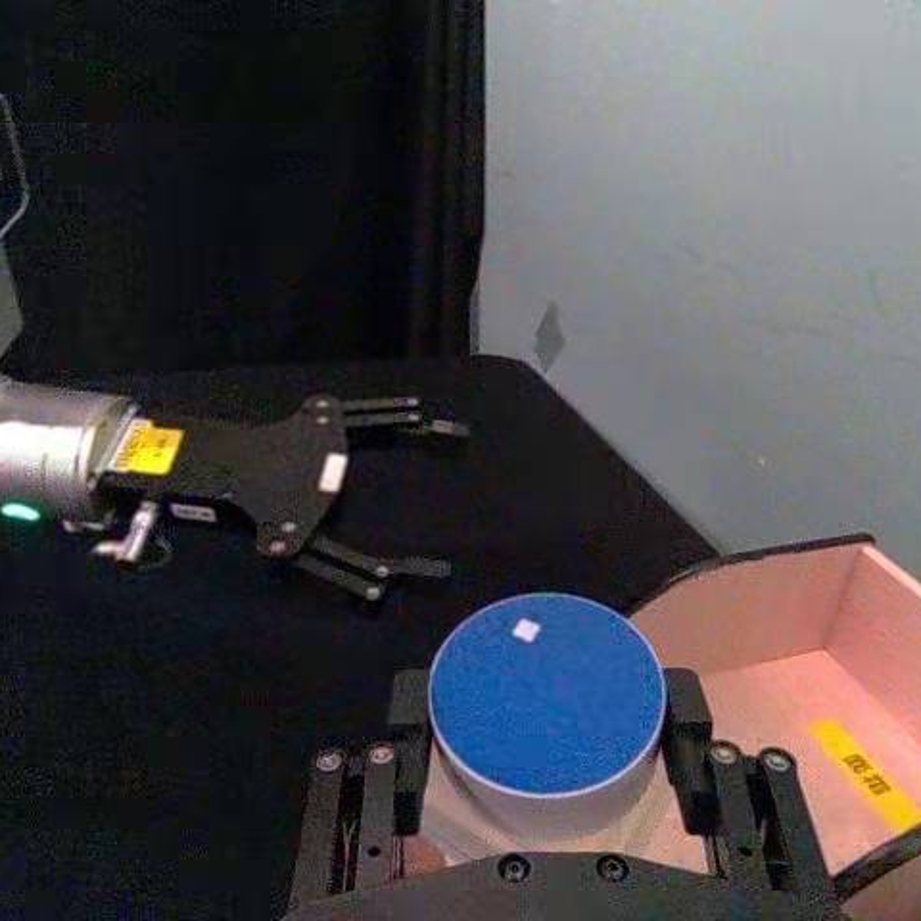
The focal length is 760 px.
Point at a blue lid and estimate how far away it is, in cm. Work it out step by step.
Pixel: (547, 685)
Edges: (430, 694), (664, 694)
Size in pixels = 664 − 430 = 234 px
True size ≈ 4.6 cm
Depth = focal length × true size / size in pixels = 760 × 4.6 / 234 = 14.9 cm
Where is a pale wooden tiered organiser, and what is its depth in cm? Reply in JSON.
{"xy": [808, 634], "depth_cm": 31.2}
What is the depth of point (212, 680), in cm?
39.4
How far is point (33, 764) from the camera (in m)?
0.342
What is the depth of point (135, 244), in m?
0.806
